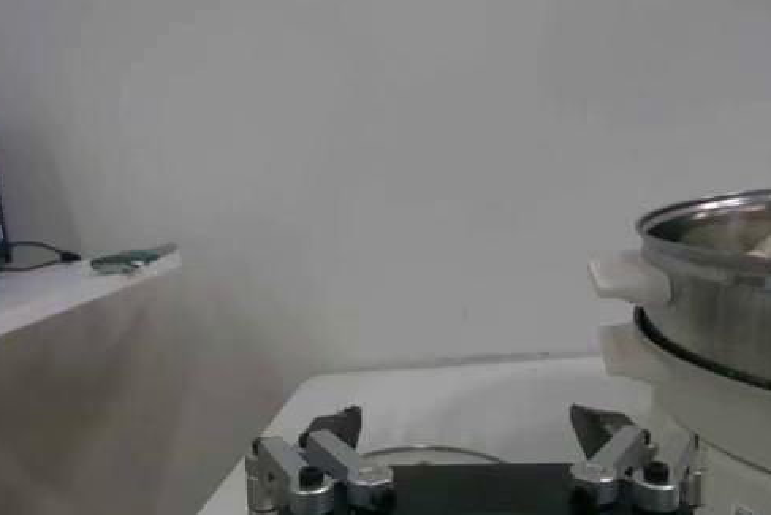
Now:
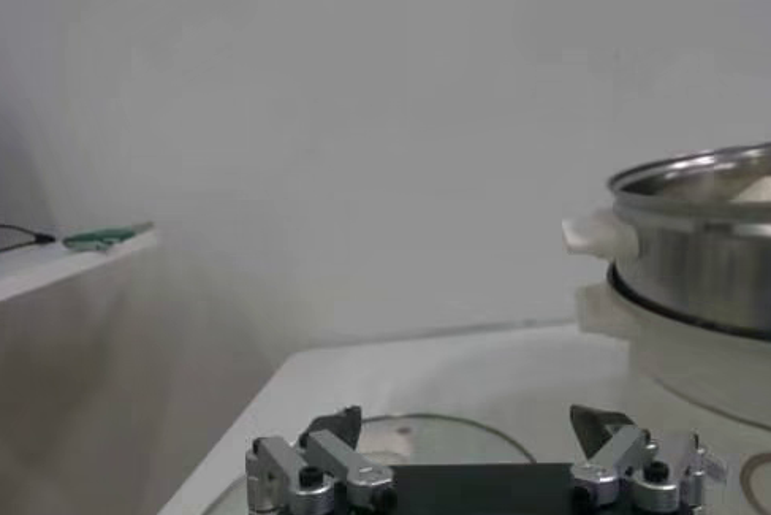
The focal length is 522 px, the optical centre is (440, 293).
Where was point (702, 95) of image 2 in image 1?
[725, 134]
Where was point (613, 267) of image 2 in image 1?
[641, 309]
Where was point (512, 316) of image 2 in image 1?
[529, 346]
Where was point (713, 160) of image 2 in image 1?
[742, 202]
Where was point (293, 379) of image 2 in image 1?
[309, 404]
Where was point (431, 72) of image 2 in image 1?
[456, 104]
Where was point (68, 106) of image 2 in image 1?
[99, 128]
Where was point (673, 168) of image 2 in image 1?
[702, 209]
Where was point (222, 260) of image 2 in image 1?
[242, 282]
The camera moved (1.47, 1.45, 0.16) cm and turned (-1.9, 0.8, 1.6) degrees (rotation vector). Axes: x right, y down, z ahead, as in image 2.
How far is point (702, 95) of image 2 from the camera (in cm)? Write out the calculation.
In image 1: (725, 134)
Lens distortion: small
Without the rotation = (725, 134) rotated by (1.9, -0.8, -1.6) degrees = (714, 108)
Disparity in y = 108 - 95 = 13 px
Pixels from centre = 108 - 293 = -185 px
Depth = (focal length * move down - pixels from centre * move ahead) / disparity = (522 * 1.45 - (-185) * 0.16) / 13 = (756.9 - (-29.6)) / 13 = 786.5 / 13 = 60.5 cm
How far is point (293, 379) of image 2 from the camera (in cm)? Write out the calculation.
In image 1: (309, 404)
Lens distortion: small
Without the rotation = (309, 404) rotated by (1.9, -0.8, -1.6) degrees = (305, 390)
Disparity in x = 305 - 293 = 12 px
Pixels from centre = 305 - 440 = -135 px
Depth = (focal length * move right - pixels from centre * move ahead) / disparity = (522 * 1.47 - (-135) * 0.16) / 12 = (767.34 - (-21.6)) / 12 = 788.94 / 12 = 65.7 cm
